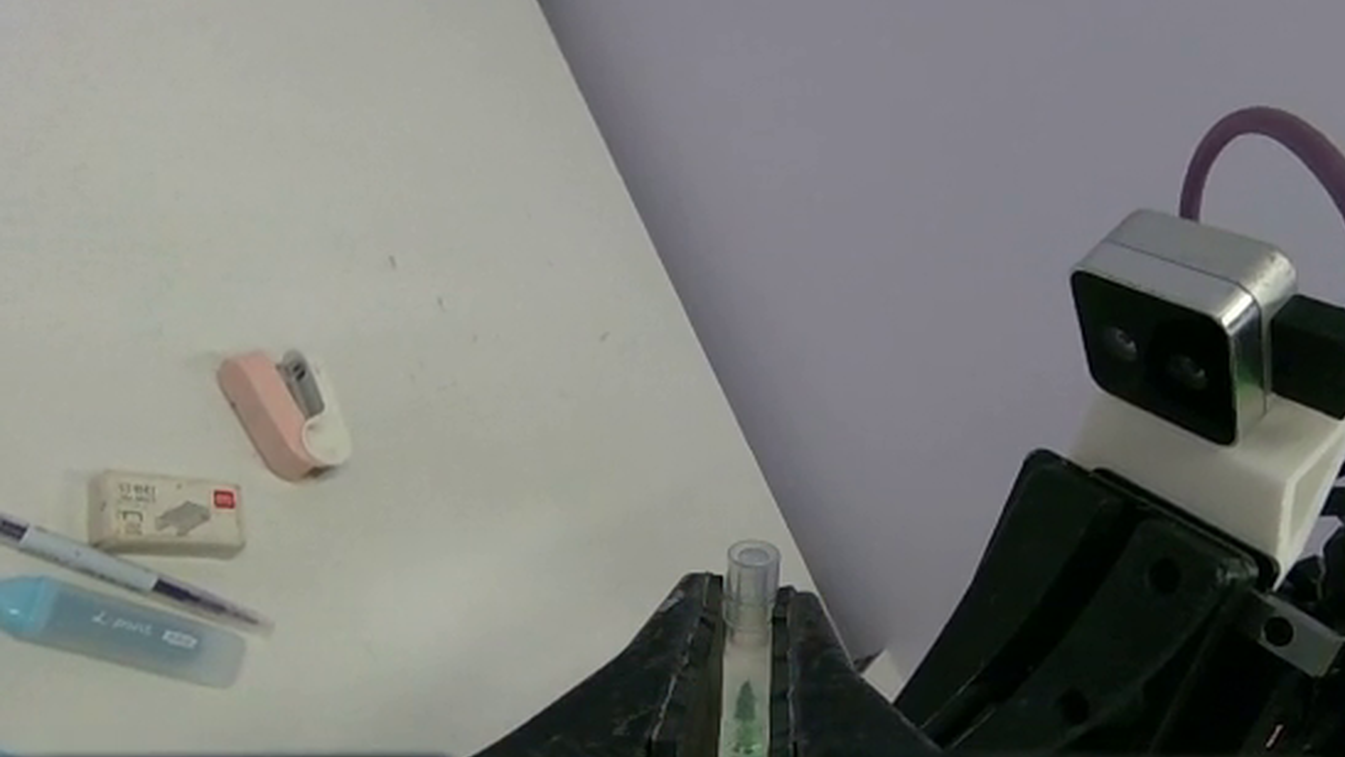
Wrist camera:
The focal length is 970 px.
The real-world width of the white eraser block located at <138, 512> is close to 1.3 inches.
